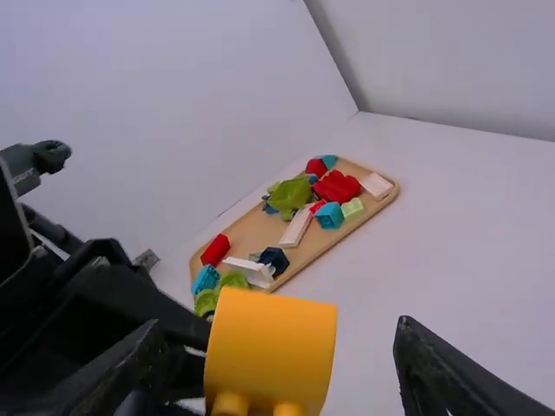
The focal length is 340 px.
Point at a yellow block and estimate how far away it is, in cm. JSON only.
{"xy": [270, 343], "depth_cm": 8.4}
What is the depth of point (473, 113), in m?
0.554
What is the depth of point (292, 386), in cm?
8.3
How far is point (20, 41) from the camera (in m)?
0.626
